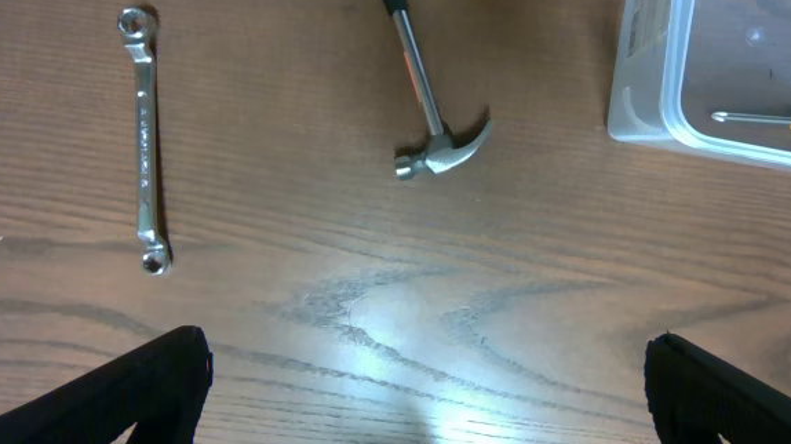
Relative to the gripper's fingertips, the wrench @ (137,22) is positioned 7 inches to the left, 2 inches up and 9 inches forward.
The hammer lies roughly 7 inches from the fingertips.
